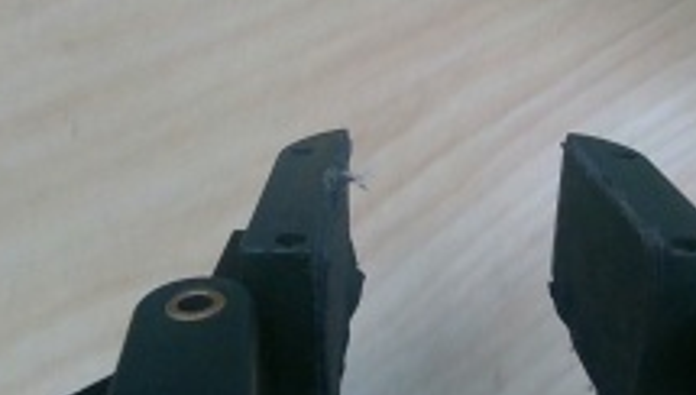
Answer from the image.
What's farther from the viewpoint: pixel [43, 367] or pixel [237, 315]?
pixel [43, 367]
Can you see whether pixel [600, 370] or pixel [694, 82] is farther from the camera?
pixel [694, 82]
What's the range from the camera to pixel [558, 46] (inches)?
~7.8 inches
Which is the more faraway one, pixel [412, 56] or pixel [409, 215]?
pixel [412, 56]
Measure the straight-line distance from pixel [412, 56] to pixel [694, 82]. (Unit: inches)
~3.1 inches
Could you tell me how far apart pixel [43, 367] and pixel [558, 46] really are (inches)?
~6.2 inches
